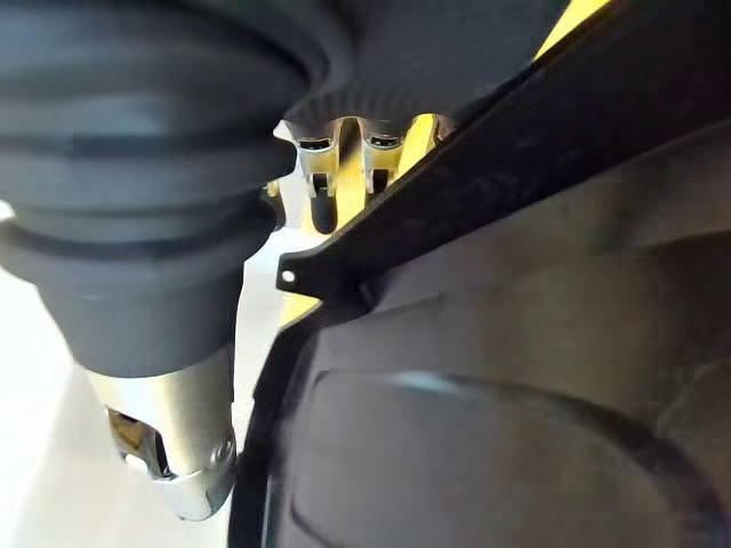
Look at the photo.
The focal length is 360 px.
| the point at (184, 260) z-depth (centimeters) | 6.6 |
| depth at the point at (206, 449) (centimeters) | 10.9 |
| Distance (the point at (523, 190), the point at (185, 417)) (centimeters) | 12.1 |
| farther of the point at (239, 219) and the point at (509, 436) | point at (509, 436) |
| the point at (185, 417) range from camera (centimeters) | 9.7 |
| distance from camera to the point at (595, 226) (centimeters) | 11.8 |
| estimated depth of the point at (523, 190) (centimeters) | 11.5 |
